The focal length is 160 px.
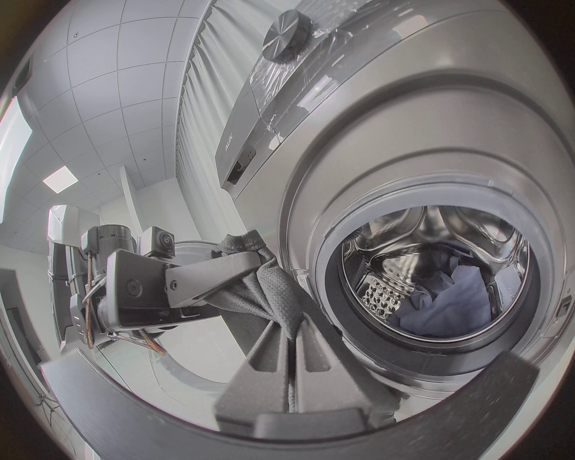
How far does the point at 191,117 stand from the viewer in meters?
1.573

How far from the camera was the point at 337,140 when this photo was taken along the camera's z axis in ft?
0.422

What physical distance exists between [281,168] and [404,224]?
356 mm

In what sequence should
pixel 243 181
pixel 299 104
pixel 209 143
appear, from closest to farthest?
pixel 299 104, pixel 243 181, pixel 209 143

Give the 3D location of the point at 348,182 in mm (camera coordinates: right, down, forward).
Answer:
(60, -46, 143)

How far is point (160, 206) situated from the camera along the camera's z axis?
3.080m

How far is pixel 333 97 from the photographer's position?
0.100 meters

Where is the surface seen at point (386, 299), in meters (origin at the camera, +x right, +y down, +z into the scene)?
(0.303, 0.213, 0.401)

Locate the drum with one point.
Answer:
[450,299]

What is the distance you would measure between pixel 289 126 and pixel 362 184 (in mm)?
94

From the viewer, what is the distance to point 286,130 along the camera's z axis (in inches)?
5.82

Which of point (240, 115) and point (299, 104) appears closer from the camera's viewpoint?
point (299, 104)

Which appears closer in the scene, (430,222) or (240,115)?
(240,115)

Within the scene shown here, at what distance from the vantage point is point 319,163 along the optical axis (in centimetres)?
15.5

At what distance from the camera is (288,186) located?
187 millimetres

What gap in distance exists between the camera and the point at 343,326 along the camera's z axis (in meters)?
0.248

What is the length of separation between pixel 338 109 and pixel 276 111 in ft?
0.233

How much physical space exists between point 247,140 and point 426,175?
20.2 centimetres
